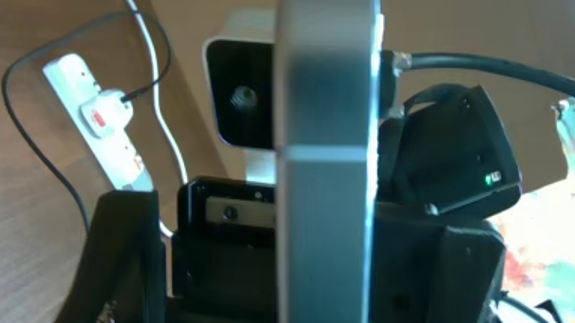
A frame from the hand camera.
1. answer left or right: which way must the white plug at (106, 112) move to be horizontally centred in the image?
Right
2. From what you can see, is the white plug narrow enough to fit between fingers opened to 4 centimetres?
No
3. If the white power strip at (68, 74) had to go to where the white plug at (106, 112) is, what would the move be in the camera's left/right, up/down and forward/back directions?
4.4 centimetres right, 4.5 centimetres down, 0.6 centimetres forward
